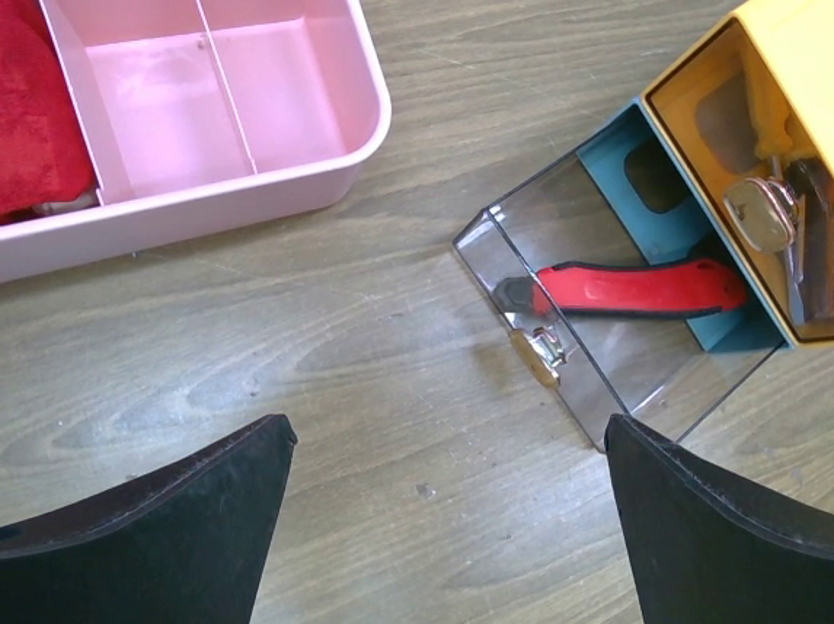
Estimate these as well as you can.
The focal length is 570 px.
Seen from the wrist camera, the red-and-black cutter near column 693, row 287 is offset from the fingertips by 15 cm right.
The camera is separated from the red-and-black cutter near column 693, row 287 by 35 cm.
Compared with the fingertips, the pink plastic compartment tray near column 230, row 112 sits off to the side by 12 cm left.
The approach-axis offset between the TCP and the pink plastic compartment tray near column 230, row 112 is 22 cm.
